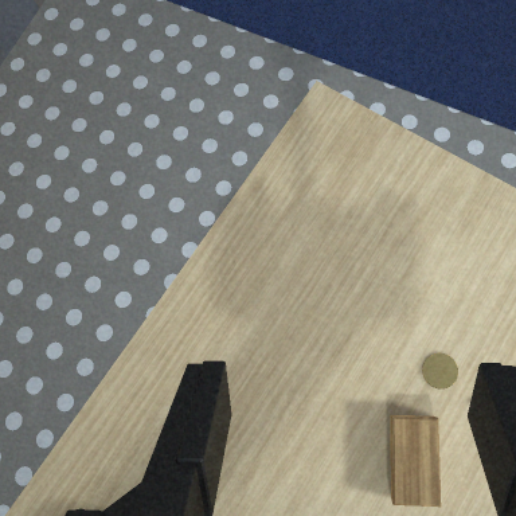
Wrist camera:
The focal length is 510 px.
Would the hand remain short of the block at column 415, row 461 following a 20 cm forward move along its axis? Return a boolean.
False
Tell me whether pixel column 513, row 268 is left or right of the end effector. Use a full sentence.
From the hand's current position, pixel column 513, row 268 is to the right.
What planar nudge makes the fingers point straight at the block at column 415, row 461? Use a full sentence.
To face the block at column 415, row 461 head-on, the hand should translate 4.7 cm right and 15.2 cm down.
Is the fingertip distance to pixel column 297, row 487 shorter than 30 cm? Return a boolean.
True
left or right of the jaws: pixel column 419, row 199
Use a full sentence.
To bring the tool in line with pixel column 419, row 199, nudge it right.
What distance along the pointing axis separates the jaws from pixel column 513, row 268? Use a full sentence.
Moving straight along its axis, the tool tip reaches the level of pixel column 513, row 268 after 18.9 cm.
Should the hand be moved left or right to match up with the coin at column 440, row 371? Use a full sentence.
To bring the tool in line with the coin at column 440, row 371, nudge it right.
